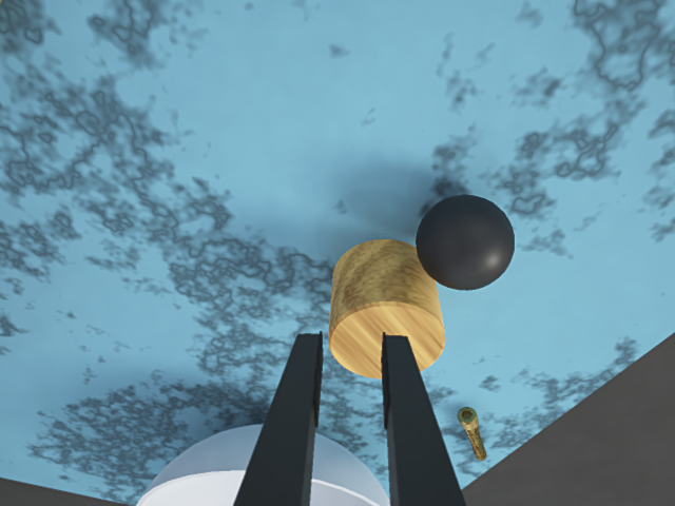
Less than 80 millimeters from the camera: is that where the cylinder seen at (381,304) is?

no

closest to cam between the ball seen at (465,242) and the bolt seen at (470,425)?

the ball

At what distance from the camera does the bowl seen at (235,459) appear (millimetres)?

approx. 262 millimeters

